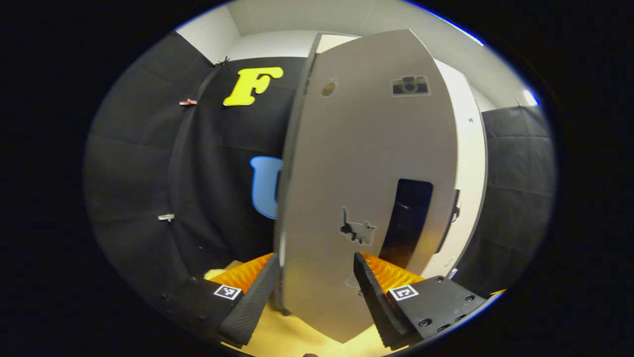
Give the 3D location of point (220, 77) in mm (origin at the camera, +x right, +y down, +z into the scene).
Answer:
(-589, -710, 615)

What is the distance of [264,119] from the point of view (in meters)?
0.64

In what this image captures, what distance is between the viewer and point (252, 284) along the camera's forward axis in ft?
0.26

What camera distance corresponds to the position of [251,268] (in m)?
0.10

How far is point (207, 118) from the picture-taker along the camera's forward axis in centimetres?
61.7

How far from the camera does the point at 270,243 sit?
642mm

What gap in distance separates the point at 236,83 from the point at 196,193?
69.8cm

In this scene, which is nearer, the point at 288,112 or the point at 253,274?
the point at 253,274

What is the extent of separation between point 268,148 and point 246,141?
0.12 m

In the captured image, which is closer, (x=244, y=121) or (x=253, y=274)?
(x=253, y=274)

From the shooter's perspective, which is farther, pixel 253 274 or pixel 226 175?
pixel 226 175

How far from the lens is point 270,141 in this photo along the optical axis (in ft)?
2.10

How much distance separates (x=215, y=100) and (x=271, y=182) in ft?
2.04

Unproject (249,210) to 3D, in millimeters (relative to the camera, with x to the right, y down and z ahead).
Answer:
(-299, 148, 638)

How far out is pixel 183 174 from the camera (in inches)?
23.76

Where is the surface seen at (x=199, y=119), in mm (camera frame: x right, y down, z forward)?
(-639, -375, 612)

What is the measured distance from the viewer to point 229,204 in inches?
24.90

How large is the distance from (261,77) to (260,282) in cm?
93.1

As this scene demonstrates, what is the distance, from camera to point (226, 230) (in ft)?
2.08

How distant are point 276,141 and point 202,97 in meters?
0.61

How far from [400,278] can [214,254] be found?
903mm
